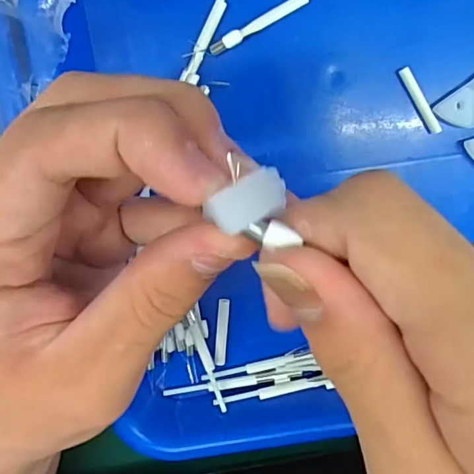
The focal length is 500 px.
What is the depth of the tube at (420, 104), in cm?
22.6
